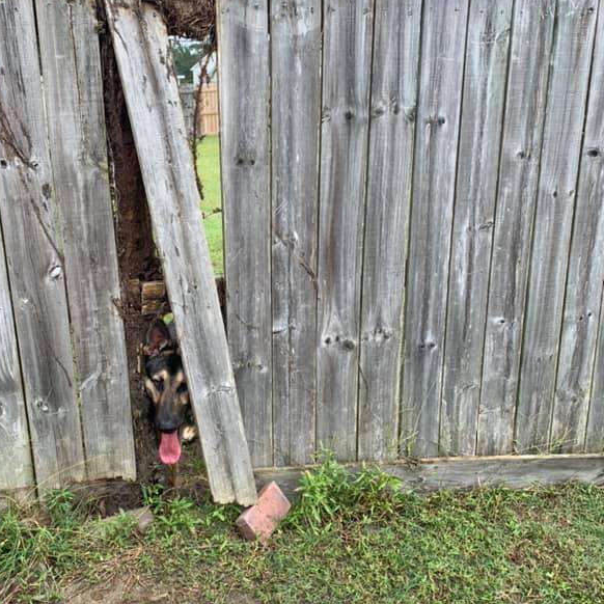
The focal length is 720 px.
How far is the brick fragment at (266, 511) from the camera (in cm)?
308.8
